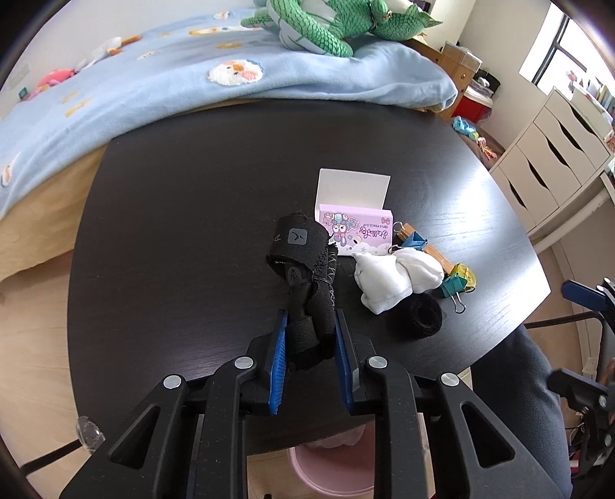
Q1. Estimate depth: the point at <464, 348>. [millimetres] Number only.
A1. 168

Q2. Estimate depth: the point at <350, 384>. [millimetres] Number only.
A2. 71

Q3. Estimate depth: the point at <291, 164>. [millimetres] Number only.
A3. 228

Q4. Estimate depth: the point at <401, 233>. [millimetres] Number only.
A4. 199

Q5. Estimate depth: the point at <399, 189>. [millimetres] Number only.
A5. 236

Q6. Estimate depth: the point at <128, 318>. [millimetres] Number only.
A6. 142

